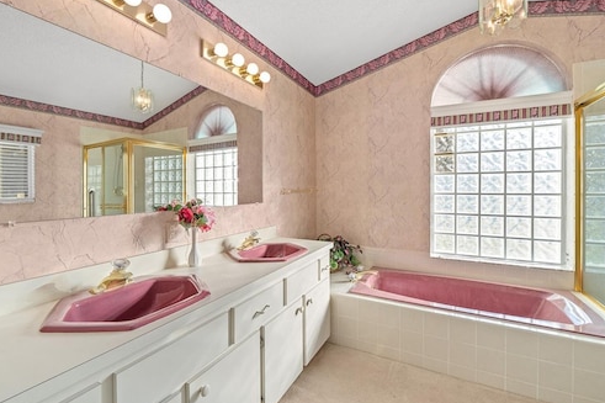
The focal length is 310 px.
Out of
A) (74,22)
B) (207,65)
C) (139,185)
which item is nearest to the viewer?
(74,22)

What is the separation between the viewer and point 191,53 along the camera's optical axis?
1872 millimetres

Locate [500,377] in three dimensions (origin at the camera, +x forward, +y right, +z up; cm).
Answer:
(198, 127, -112)

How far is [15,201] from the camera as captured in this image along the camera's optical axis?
1.18m

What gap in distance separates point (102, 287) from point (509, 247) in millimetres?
3024

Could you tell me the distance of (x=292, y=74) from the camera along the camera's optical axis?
2.95 meters

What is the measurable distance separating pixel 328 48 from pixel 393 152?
1.16 metres

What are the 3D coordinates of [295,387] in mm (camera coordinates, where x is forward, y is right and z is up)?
(2005, -44, -1177)

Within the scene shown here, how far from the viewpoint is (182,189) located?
1846mm

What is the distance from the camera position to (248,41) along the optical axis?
234cm

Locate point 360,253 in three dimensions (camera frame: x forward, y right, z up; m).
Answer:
(3.26, 0.61, -0.54)

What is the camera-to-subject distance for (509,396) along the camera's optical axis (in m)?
1.93

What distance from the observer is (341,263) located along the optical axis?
3.18 m

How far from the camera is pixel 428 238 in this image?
295 cm

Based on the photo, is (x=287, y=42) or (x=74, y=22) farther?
(x=287, y=42)

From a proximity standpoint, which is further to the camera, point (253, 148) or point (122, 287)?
point (253, 148)

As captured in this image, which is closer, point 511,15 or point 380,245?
point 511,15

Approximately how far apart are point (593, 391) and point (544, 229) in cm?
125

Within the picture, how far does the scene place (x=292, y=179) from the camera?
9.85 feet

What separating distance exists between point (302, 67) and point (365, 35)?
0.65 meters

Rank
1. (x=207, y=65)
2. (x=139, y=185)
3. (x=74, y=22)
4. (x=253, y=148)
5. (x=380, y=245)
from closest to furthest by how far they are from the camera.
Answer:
(x=74, y=22) < (x=139, y=185) < (x=207, y=65) < (x=253, y=148) < (x=380, y=245)

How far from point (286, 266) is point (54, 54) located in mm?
1458

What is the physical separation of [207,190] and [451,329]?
189 centimetres
